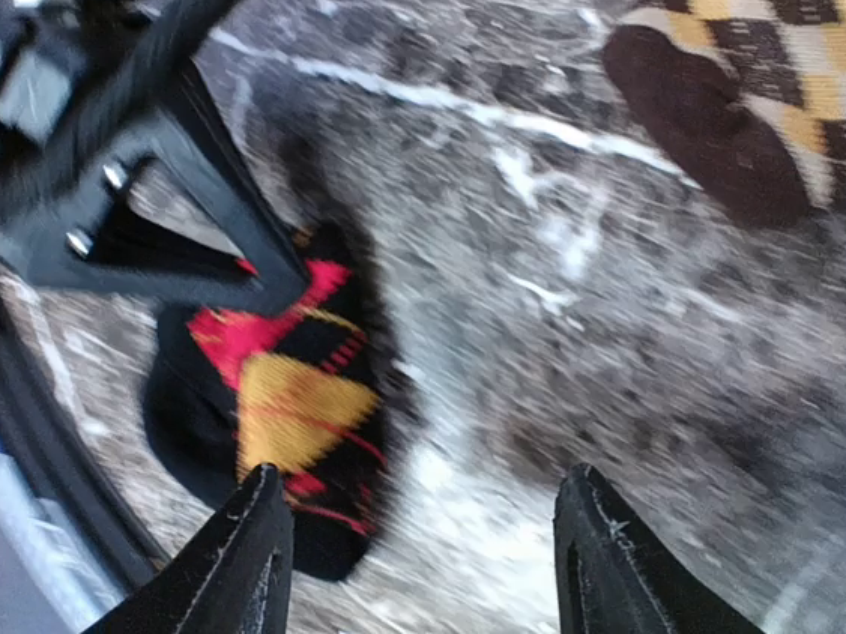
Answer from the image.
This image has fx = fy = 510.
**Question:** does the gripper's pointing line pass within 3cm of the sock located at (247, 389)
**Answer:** nope

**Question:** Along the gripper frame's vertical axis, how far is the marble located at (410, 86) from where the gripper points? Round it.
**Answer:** up 0.07m

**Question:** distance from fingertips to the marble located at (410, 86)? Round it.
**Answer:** 0.13m

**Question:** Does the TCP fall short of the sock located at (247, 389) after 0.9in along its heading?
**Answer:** yep

